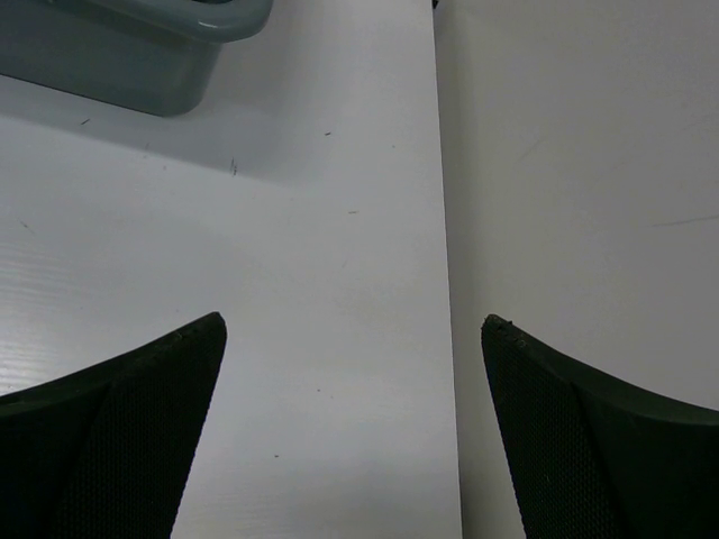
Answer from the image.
viewer distance to the spot at pixel [234, 119] (cm) ... 41.0
viewer distance to the spot at pixel [76, 30] (cm) ... 27.7
viewer distance to the spot at pixel [666, 319] (cm) ... 29.5
